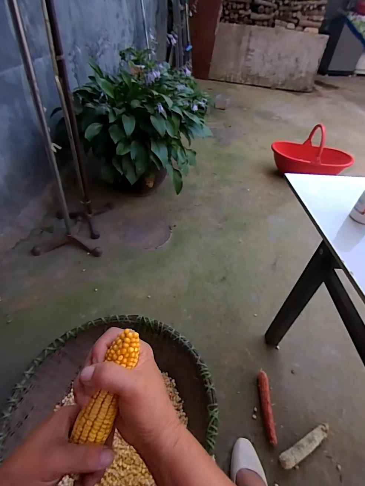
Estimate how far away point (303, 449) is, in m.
0.677
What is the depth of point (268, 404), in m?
0.746
